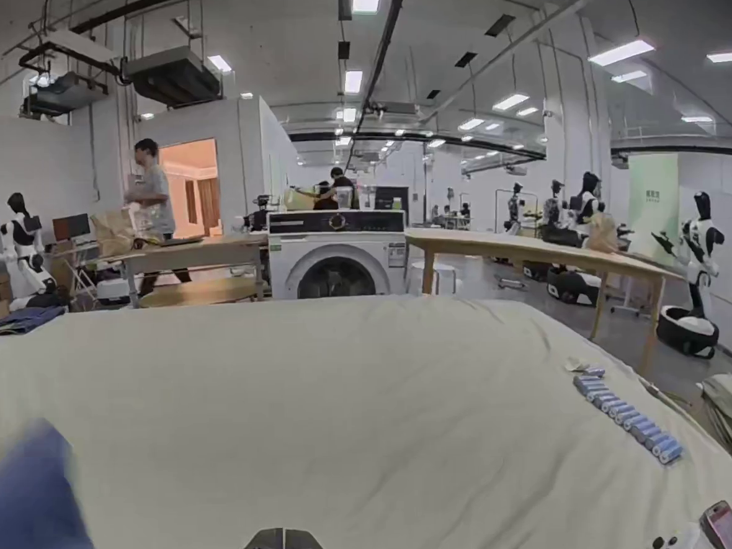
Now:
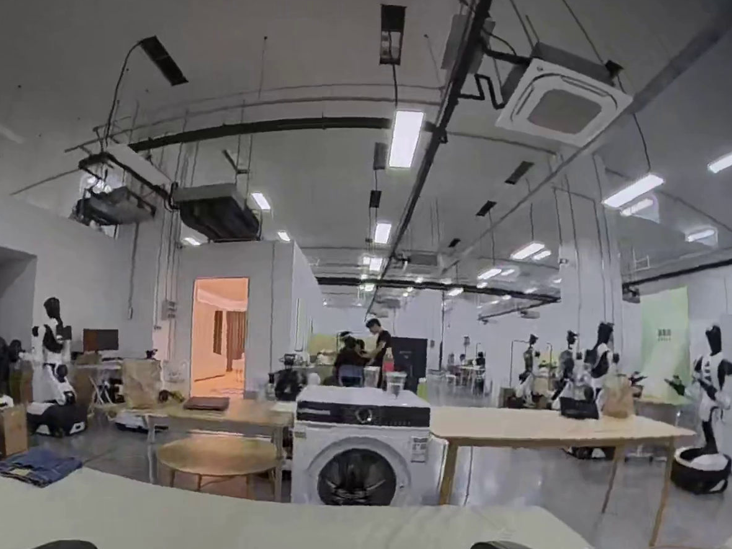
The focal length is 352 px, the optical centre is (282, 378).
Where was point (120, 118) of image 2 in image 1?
[55, 9]
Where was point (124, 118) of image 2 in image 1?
[60, 7]
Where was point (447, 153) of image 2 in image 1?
[417, 0]
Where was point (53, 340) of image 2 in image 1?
[23, 234]
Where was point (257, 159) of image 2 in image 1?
[209, 22]
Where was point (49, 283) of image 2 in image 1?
[10, 182]
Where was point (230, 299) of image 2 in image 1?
[199, 167]
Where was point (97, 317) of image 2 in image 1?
[63, 205]
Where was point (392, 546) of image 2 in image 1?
[370, 318]
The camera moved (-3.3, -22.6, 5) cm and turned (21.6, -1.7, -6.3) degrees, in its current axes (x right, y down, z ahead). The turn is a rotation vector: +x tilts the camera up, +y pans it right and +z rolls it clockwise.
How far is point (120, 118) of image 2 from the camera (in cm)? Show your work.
Match in image 1: (55, 9)
Lens distortion: too large to triangulate
Depth ≈ 465.5 cm
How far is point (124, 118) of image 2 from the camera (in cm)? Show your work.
Match in image 1: (60, 7)
Lens distortion: too large to triangulate
Depth ≈ 466.0 cm
